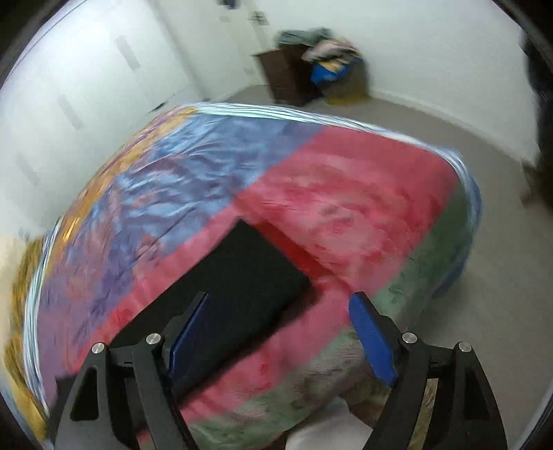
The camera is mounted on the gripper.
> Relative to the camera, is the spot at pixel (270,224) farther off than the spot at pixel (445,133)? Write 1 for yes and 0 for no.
0
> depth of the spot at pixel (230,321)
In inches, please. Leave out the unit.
7.4
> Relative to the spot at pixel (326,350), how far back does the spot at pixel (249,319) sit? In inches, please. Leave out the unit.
0.9
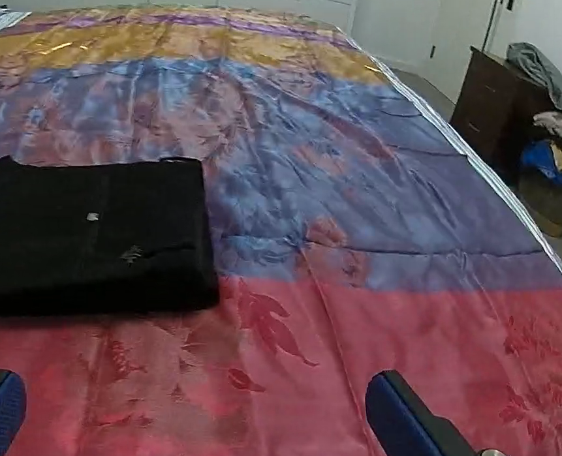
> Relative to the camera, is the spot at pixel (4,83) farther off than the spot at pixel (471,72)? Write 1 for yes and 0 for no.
0
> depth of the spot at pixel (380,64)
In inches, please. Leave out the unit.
47.0
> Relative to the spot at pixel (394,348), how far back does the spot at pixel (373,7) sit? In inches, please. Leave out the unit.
83.4
